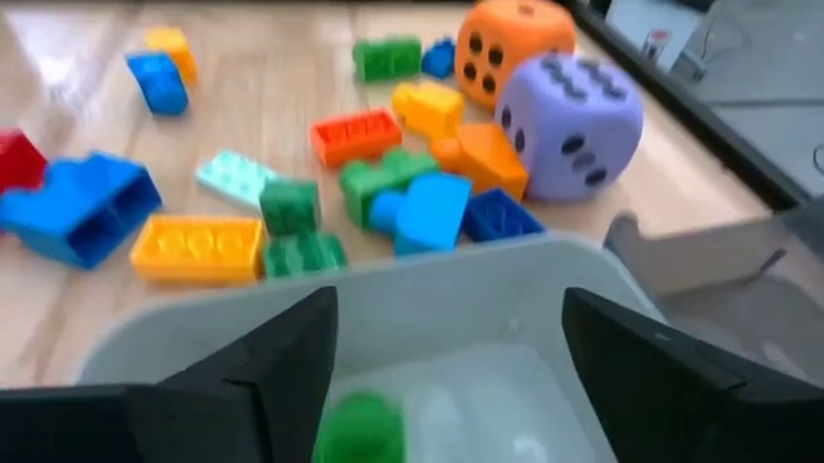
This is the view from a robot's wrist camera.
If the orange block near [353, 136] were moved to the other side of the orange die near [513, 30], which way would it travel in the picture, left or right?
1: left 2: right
2
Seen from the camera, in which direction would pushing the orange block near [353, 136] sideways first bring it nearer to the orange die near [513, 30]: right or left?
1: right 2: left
1
